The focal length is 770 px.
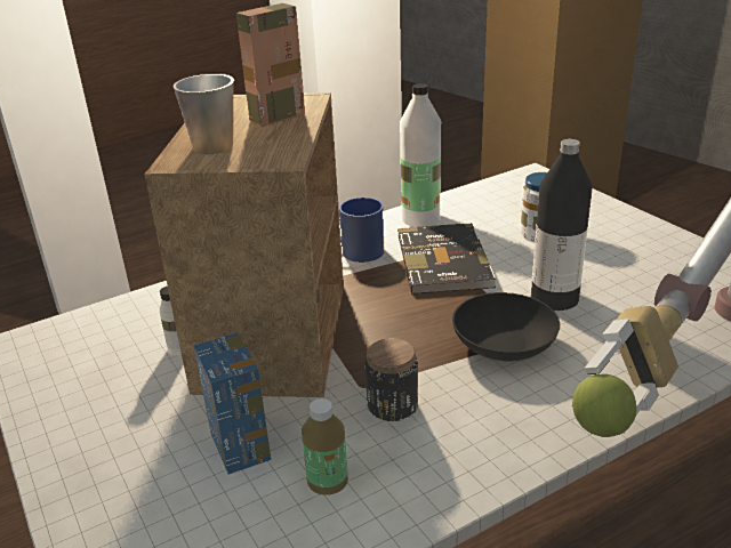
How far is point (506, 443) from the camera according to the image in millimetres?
1138

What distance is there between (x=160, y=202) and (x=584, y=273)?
2.827 feet

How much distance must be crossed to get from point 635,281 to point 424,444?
0.613 metres

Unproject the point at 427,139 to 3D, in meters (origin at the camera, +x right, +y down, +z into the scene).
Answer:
(0.131, -0.283, 1.627)

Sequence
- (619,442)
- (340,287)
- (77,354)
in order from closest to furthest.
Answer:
(619,442) → (77,354) → (340,287)

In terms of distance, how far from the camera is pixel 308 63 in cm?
262.4

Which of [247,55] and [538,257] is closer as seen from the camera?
[247,55]

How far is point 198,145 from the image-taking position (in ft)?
3.617

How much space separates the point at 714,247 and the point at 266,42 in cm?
76.2

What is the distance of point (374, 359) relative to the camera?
1146mm

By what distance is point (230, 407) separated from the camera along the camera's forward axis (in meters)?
1.046

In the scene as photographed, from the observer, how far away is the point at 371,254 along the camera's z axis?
5.262ft

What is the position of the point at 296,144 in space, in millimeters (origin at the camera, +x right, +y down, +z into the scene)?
(-102, -191, 1125)

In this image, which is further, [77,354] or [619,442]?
[77,354]

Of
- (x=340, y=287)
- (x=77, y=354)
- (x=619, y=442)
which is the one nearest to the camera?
(x=619, y=442)

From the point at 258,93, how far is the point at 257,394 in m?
0.458

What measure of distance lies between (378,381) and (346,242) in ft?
1.682

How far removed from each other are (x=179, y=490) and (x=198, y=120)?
52.5 cm

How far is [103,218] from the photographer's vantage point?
9.101 feet

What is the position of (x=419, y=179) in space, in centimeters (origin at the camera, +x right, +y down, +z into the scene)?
(11.7, -20.5, 167.2)

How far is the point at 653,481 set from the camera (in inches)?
83.97

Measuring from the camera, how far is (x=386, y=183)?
295.8cm
